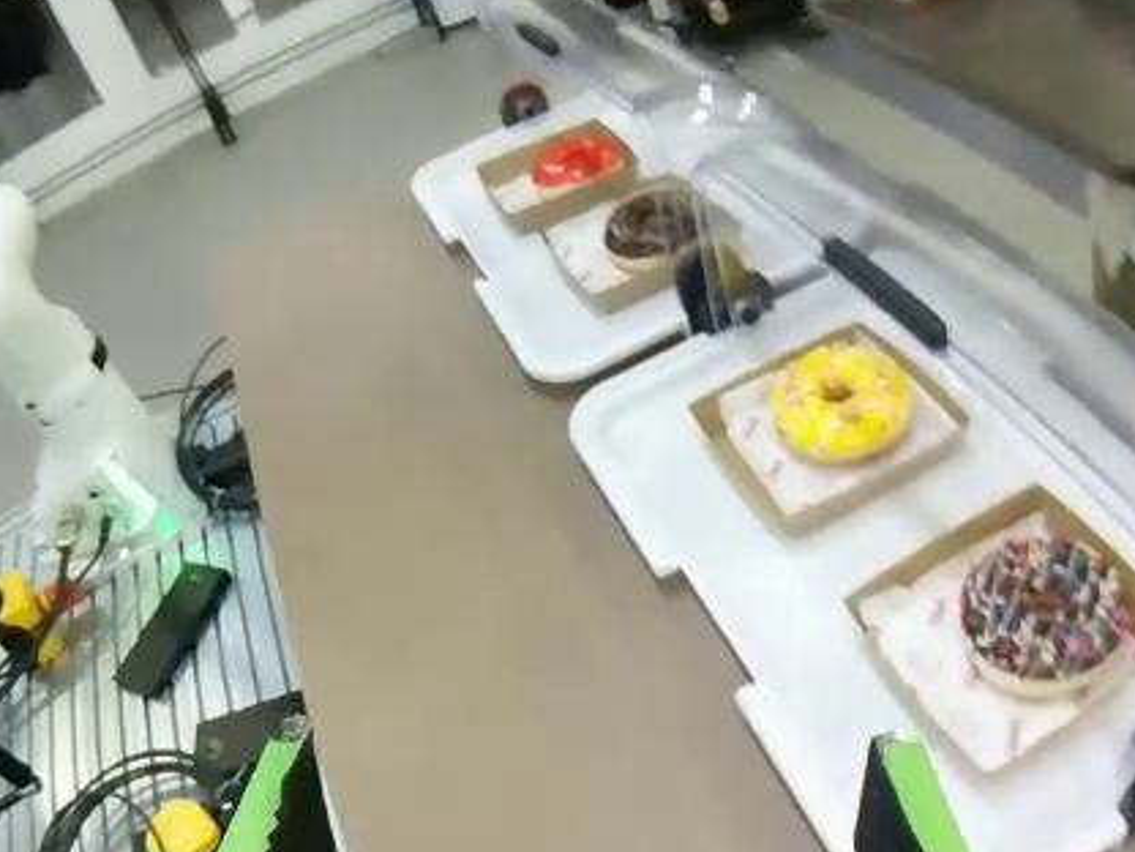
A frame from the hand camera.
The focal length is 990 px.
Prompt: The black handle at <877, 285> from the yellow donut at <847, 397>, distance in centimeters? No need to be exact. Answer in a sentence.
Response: Taking depth into account, the black handle at <877, 285> and the yellow donut at <847, 397> are 22 centimeters apart.

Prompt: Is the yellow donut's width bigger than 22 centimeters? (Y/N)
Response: N

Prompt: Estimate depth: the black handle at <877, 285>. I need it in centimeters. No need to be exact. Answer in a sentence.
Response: The camera is separated from the black handle at <877, 285> by 44 centimeters.

